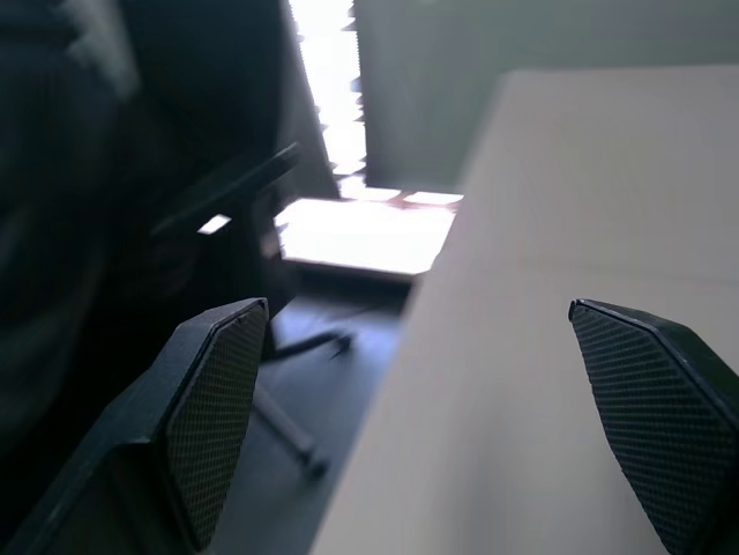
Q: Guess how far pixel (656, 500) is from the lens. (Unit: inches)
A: ~2.9in
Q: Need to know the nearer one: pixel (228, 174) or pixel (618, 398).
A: pixel (618, 398)
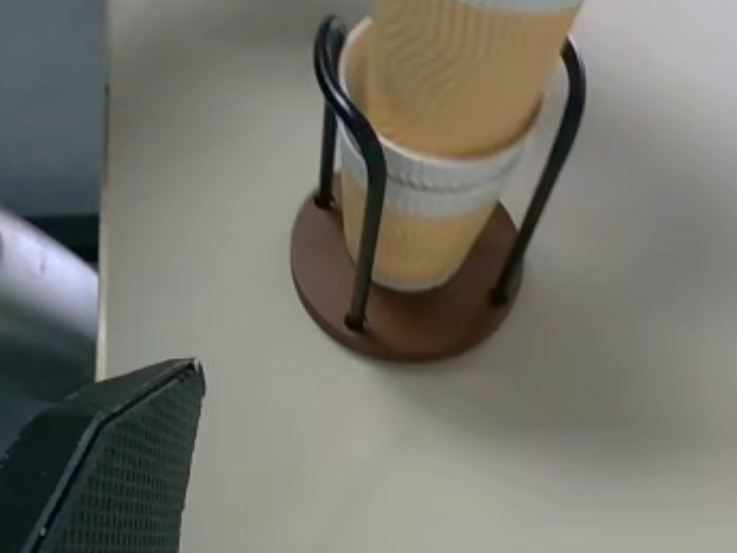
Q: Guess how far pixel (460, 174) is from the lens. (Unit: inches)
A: ~11.0in
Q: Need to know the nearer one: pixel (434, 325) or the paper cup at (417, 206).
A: the paper cup at (417, 206)
